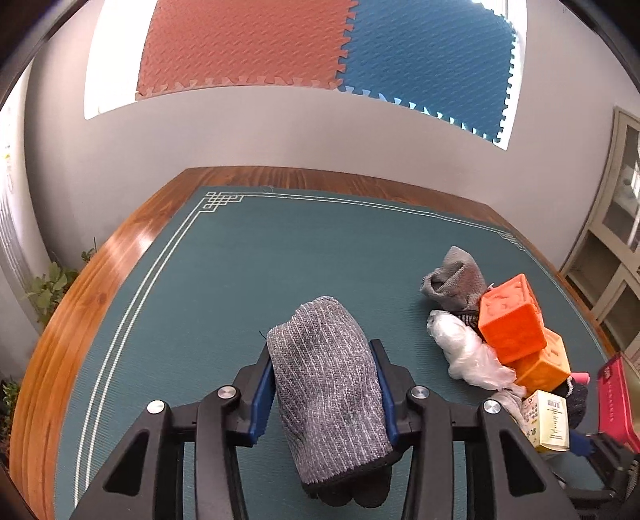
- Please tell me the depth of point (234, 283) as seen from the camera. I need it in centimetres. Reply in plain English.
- Along the camera's viewing axis, point (234, 283) is 24.0 cm out.
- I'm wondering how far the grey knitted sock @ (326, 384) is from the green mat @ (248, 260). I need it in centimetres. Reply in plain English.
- The segment joining the green mat @ (248, 260) and the grey knitted sock @ (326, 384) has a length of 21.5 cm.
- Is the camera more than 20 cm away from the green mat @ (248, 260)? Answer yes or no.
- yes
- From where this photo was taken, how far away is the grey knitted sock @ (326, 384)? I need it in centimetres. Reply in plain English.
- Looking through the camera, the grey knitted sock @ (326, 384) is about 8.4 cm away.
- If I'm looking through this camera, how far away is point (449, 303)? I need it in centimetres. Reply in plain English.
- Point (449, 303) lies at roughly 21.1 cm from the camera.
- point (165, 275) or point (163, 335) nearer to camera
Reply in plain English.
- Of the two, point (165, 275) and point (163, 335), the one nearest the camera is point (163, 335).
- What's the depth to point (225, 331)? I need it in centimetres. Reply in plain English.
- In this image, the depth of point (225, 331) is roughly 19.4 cm.
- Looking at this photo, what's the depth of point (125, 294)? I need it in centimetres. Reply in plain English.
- From the viewpoint of this photo, point (125, 294) is 20.0 cm away.
